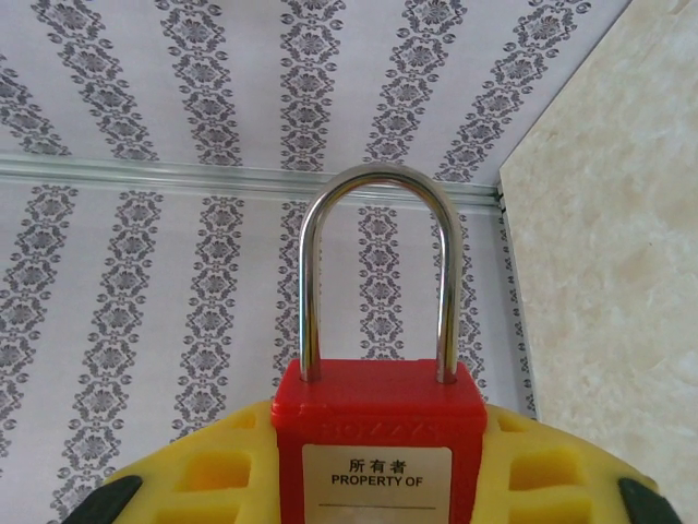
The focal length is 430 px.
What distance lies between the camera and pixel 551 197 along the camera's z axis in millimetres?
586

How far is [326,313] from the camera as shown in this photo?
691 mm

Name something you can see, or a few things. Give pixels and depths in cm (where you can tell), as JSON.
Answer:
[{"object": "steel shackle", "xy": [373, 180]}, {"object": "red padlock", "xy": [376, 431], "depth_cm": 7.6}]

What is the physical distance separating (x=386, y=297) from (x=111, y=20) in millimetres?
524

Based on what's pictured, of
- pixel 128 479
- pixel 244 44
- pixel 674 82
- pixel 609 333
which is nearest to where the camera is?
pixel 128 479

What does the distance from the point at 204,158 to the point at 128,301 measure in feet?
0.846

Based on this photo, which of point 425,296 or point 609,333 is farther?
point 425,296

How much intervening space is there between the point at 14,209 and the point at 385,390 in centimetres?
81.3

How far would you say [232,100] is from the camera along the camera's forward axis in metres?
0.592

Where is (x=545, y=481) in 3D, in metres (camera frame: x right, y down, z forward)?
(0.033, 0.036, 0.071)

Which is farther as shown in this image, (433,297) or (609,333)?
(433,297)

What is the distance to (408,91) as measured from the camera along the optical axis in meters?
0.582

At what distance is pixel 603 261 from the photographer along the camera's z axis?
1.581 ft

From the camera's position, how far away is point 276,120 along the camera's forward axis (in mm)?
629

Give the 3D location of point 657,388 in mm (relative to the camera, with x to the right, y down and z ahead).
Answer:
(293, 115, 404)

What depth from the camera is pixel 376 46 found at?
51.6 cm

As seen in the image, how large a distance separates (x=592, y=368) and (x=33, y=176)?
86.5cm

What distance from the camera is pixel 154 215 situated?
709 millimetres
